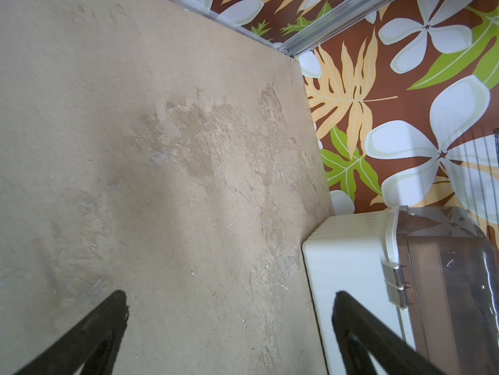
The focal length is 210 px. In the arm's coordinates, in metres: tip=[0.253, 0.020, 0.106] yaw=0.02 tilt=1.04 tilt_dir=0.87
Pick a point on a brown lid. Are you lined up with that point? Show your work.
Brown lid: pixel (459, 291)
Where the gripper would land if lowered vertically: (128, 281)
Error right in the image: about 0.299 m
Error up in the image: about -0.029 m
Image right, in the arm's axes = (cos(yaw), sin(yaw)) = (cos(0.02), sin(0.02)) = (1.000, 0.020)
Image up, in the arm's axes = (-sin(yaw), cos(yaw)) = (-0.020, 1.000)
Move = error right * image right + error up * image up = 0.299 * (1.000, 0.020) + (-0.029) * (-0.020, 1.000) = (0.300, -0.023) m
New position = tip + move = (0.253, 0.020) + (0.300, -0.023) = (0.553, -0.003) m
Length of the move = sqrt(0.300^2 + (-0.023)^2) = 0.301 m
Lined up (within 0.02 m)? 0.301 >= 0.02, so no
